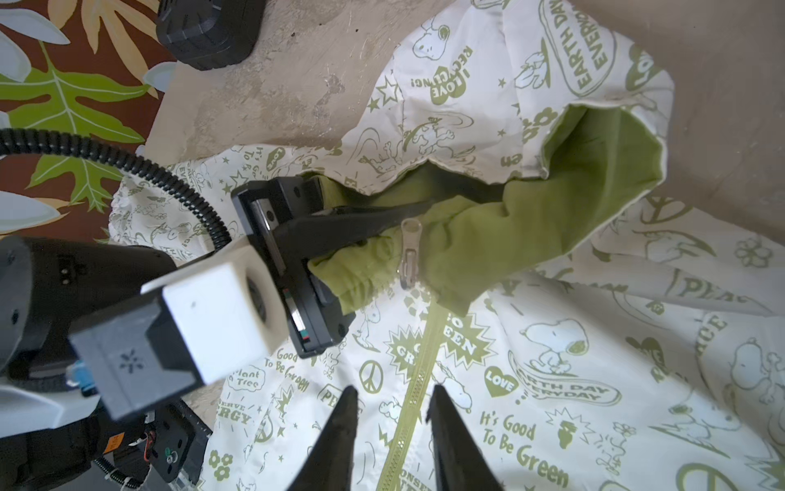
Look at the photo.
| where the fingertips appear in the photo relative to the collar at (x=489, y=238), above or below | below |
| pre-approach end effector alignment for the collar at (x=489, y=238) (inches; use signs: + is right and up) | (+2, +1) |
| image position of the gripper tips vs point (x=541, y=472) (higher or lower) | higher |
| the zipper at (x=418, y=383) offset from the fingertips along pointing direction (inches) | 5 |
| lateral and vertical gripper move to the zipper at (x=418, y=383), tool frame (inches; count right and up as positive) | (+1, -6) |
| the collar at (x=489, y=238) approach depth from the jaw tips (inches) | 3 |
